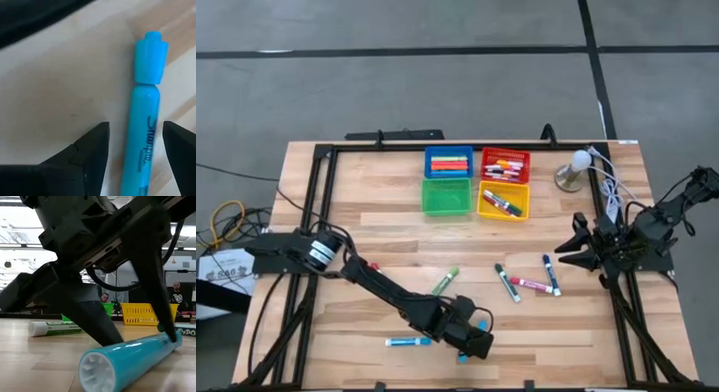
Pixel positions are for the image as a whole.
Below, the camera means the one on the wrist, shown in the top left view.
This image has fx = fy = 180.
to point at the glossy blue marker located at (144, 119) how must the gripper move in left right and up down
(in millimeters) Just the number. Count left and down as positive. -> (-2, -13)
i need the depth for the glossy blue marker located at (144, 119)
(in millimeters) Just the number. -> 93
